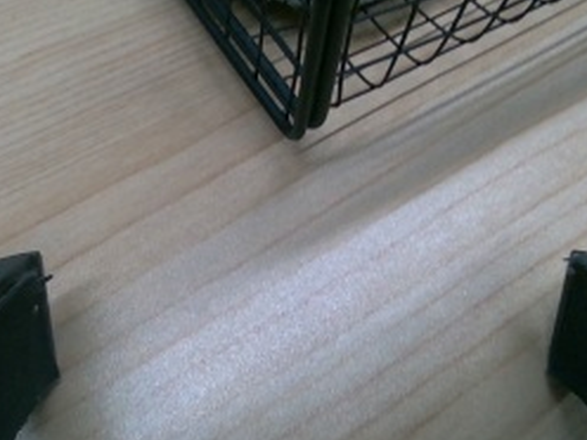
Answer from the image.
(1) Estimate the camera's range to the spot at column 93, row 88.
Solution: roughly 0.12 m
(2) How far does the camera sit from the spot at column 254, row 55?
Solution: roughly 0.12 m
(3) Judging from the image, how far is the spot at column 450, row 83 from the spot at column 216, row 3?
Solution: roughly 0.06 m
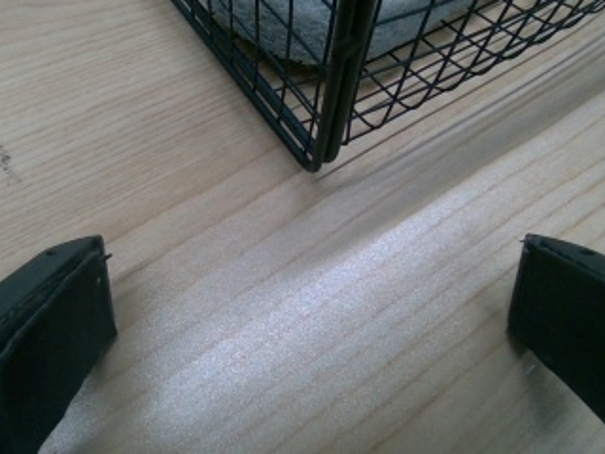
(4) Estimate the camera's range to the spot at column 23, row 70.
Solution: roughly 0.13 m
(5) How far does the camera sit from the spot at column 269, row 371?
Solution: roughly 0.09 m
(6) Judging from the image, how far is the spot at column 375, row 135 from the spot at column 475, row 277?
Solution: roughly 0.05 m
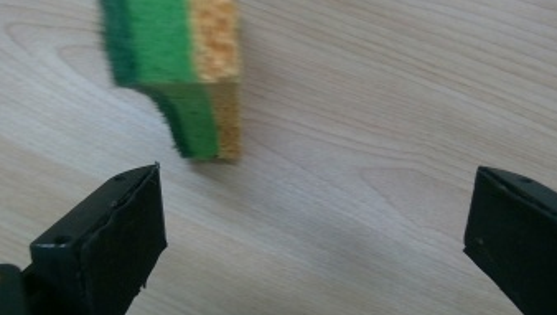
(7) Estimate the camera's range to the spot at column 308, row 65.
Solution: roughly 0.17 m
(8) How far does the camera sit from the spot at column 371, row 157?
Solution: roughly 0.16 m
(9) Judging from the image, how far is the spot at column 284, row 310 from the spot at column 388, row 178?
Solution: roughly 0.07 m
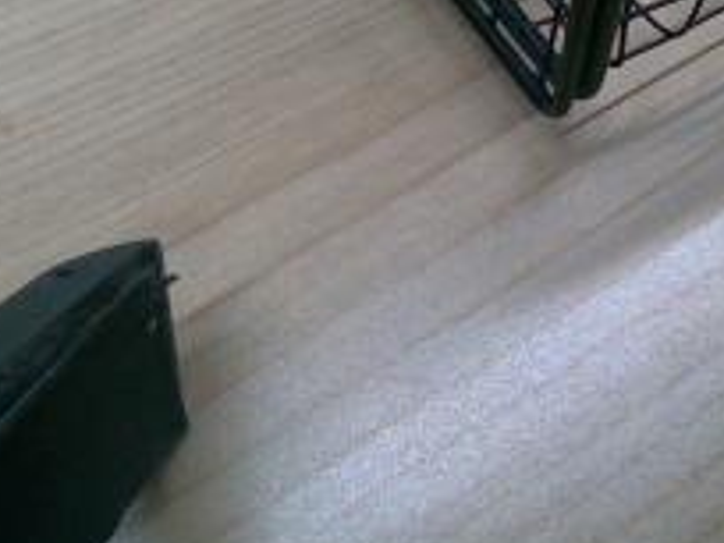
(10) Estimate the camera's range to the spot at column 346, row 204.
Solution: roughly 0.11 m
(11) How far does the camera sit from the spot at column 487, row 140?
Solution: roughly 0.11 m
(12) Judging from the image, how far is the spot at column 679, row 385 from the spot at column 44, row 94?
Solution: roughly 0.10 m
